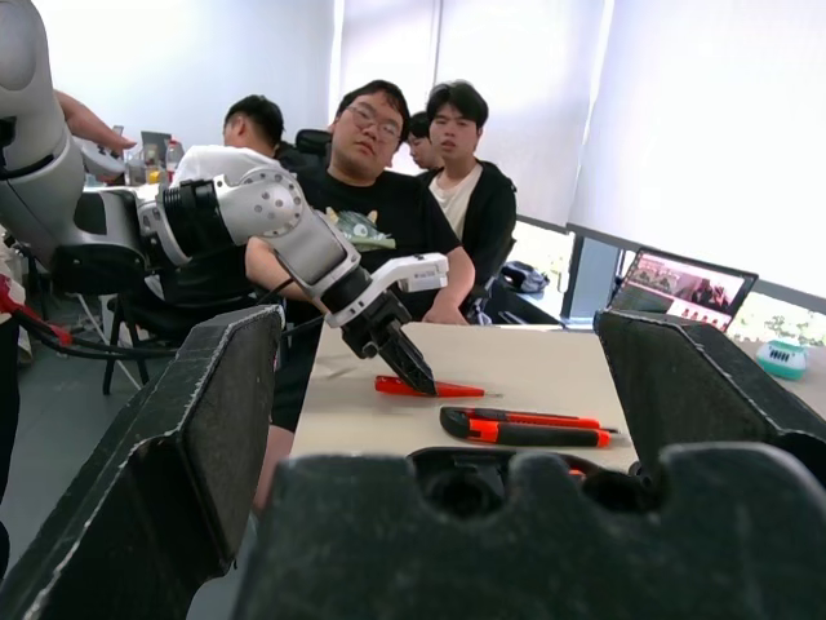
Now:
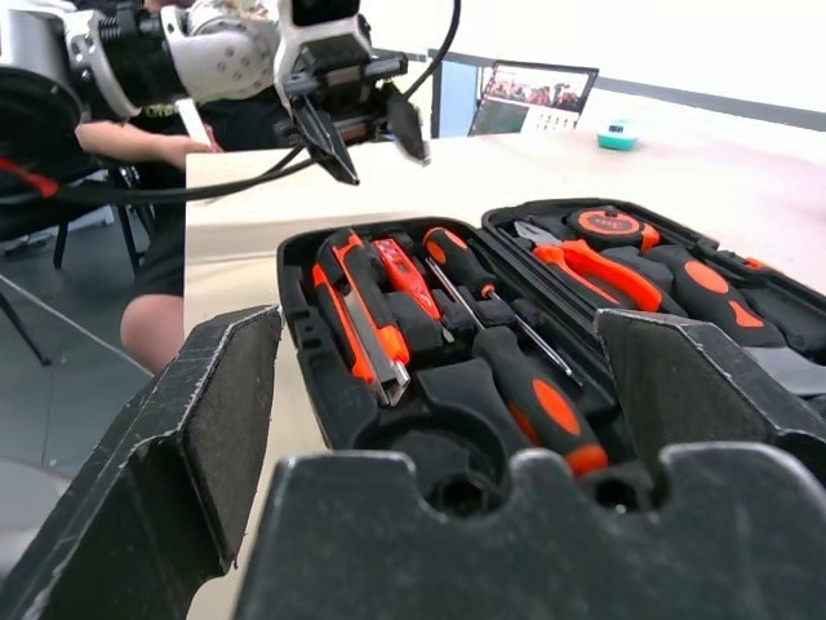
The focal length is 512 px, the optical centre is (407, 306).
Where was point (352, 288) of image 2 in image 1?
hidden
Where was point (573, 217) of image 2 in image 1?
hidden
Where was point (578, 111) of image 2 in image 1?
[731, 314]
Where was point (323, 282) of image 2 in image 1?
hidden
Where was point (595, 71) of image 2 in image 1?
[754, 276]
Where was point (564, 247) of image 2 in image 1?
hidden
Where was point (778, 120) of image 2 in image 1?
out of view
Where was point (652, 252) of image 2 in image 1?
out of view
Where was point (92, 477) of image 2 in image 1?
on the gripper
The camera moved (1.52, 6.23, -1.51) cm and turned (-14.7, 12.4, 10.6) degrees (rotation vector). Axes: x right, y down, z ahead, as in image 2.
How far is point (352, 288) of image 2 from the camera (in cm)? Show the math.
In image 1: hidden, so can't triangulate
Estimated depth ≈ 29.5 cm
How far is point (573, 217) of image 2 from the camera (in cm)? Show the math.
In image 1: hidden, so can't triangulate
Estimated depth ≈ 39.9 cm
